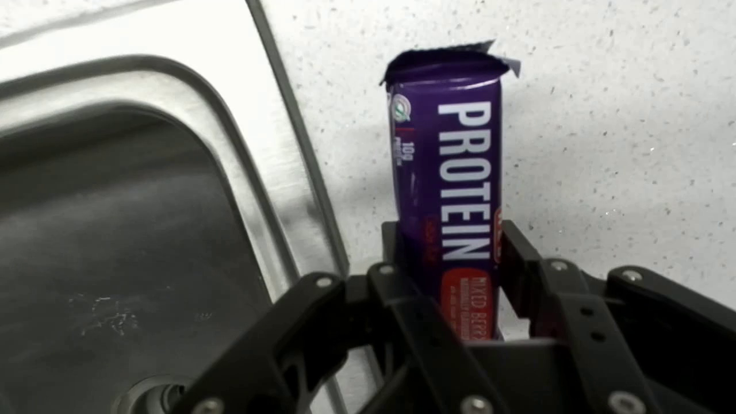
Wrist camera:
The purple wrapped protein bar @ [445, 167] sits 13.7 cm from the camera.
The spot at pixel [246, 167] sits 22.6 cm from the camera.
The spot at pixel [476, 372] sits 7.7 cm from the camera.
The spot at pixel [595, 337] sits 8.9 cm from the camera.
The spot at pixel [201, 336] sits 39.0 cm from the camera.
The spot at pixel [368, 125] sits 22.3 cm from the camera.
